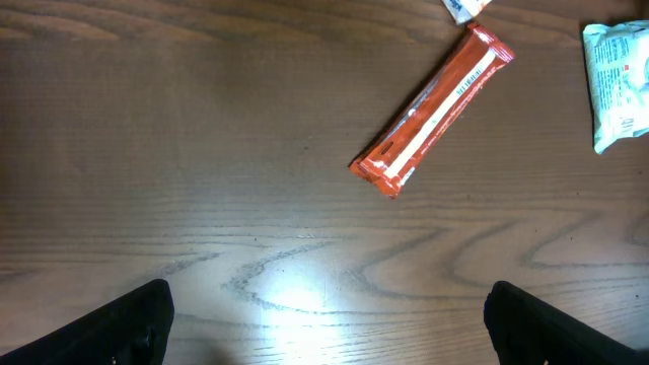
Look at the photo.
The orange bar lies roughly 0.24 metres from the fingertips.
